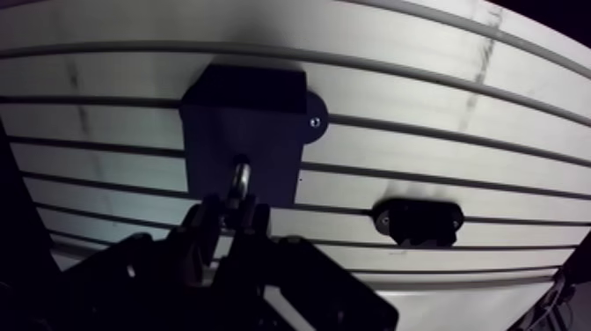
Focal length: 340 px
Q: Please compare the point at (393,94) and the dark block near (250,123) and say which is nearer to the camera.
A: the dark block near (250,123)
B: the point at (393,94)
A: A
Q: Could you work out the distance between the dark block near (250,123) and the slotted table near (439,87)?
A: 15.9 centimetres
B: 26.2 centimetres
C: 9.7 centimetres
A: A
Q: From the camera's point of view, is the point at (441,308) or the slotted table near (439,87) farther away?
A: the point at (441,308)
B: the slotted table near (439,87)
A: A
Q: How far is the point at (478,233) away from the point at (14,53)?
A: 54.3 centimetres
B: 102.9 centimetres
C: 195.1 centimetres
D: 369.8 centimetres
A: A
